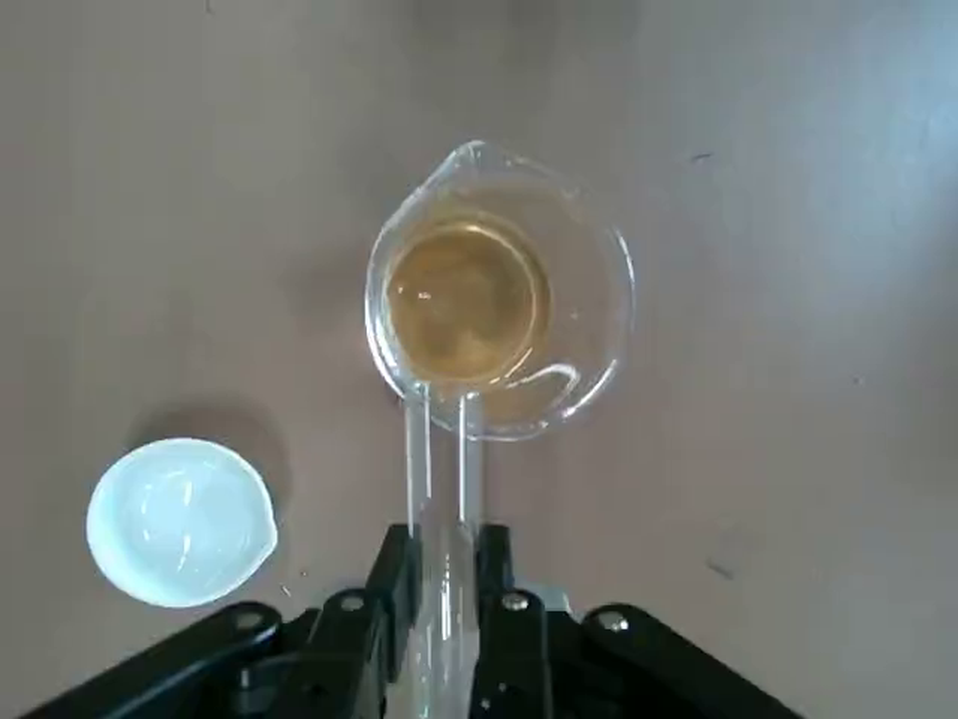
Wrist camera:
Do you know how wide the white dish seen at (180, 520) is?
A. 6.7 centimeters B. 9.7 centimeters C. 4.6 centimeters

A

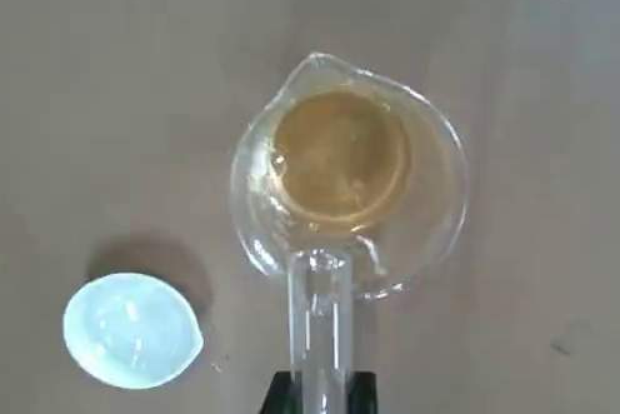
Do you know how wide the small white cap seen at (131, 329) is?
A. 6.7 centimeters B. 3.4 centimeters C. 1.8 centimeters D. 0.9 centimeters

A

